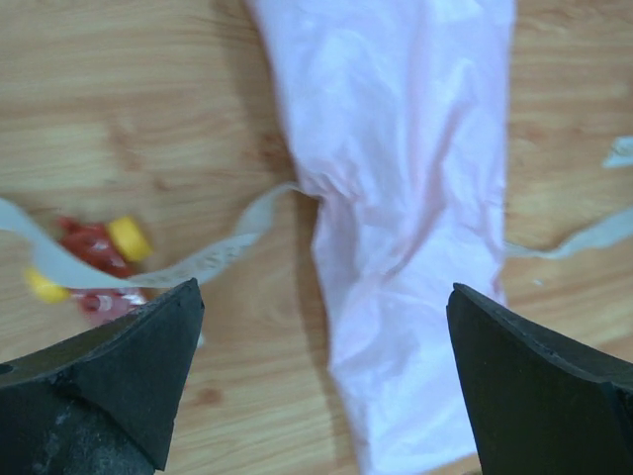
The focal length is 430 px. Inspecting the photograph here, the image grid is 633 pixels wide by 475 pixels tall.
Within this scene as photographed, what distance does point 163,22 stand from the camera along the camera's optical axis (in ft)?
0.91

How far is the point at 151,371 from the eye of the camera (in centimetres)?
10.6

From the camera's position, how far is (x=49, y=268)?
223 millimetres

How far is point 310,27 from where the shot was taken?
0.777 ft

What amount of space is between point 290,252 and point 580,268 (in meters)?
0.26

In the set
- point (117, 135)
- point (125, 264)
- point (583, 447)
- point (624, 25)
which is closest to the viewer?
point (583, 447)

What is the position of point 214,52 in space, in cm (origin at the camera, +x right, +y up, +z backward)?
(-6.8, 12.3, -28.6)

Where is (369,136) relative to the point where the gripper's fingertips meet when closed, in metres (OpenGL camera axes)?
(0.029, 0.079, -0.106)

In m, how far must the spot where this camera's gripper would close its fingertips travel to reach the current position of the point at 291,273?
0.15

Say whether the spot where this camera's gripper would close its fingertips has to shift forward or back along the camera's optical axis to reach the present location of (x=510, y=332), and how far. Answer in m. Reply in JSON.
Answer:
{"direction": "back", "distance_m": 0.050}

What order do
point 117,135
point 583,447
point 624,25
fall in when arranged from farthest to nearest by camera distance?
point 624,25 → point 117,135 → point 583,447

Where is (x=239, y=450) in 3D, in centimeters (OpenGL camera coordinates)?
(-5.1, -14.3, -28.6)

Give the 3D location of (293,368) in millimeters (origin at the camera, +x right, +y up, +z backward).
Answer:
(-16, -91, -297)

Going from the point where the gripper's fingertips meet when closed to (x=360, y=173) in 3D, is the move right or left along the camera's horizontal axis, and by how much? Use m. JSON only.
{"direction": "right", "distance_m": 0.024}

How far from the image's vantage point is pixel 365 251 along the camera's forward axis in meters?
0.26

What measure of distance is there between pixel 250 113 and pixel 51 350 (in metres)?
0.23

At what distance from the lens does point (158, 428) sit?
112 mm

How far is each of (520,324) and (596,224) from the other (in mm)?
337

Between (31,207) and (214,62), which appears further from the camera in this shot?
(214,62)

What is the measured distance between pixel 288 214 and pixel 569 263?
0.25m

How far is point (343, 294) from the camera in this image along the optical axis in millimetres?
264

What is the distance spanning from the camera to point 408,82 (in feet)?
0.82

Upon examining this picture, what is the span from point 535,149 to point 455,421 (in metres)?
0.23

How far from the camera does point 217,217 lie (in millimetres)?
285

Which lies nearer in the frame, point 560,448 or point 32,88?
point 560,448

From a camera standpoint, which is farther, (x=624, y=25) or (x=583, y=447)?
(x=624, y=25)

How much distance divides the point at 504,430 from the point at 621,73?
42.0 cm
